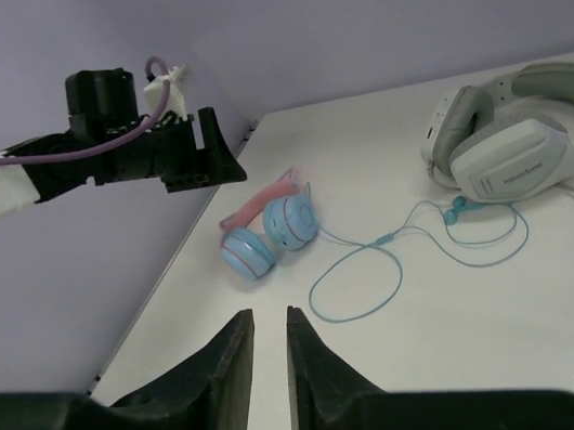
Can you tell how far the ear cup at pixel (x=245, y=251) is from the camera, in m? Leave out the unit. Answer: 0.616
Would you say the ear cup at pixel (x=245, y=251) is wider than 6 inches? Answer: No
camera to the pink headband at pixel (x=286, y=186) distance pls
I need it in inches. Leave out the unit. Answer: 28.1
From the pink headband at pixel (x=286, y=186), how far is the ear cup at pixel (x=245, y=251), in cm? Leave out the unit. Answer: 16.0
